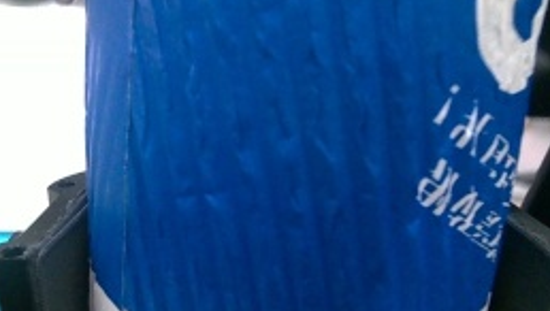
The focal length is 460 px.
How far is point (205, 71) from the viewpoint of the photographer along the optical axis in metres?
0.056

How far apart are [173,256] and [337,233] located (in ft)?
0.074

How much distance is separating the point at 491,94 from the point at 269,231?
0.105 ft

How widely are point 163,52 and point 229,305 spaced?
35 mm

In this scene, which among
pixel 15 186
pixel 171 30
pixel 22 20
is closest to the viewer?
pixel 171 30

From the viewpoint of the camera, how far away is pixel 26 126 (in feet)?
1.153

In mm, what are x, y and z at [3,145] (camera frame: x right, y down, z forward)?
(-206, -8, 333)

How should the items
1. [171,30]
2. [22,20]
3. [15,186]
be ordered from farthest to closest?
1. [22,20]
2. [15,186]
3. [171,30]

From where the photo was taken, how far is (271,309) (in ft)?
0.208

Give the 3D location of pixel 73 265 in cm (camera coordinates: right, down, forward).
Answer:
(-3.4, 1.9, 7.4)

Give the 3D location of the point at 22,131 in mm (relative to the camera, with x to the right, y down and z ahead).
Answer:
(-198, -20, 347)

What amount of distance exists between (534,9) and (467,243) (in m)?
0.031

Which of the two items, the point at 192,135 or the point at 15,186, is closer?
the point at 192,135

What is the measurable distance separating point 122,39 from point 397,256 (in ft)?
0.150

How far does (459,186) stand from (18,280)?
0.064 m

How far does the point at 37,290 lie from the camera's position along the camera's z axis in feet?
0.216

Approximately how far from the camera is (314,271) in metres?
0.062

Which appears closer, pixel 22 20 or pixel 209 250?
pixel 209 250

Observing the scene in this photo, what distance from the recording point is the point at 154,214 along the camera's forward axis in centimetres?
6.1

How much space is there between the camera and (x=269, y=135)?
58 mm

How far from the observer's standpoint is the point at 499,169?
0.208 feet

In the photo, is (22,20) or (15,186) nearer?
(15,186)

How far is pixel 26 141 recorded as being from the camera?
33.8 cm
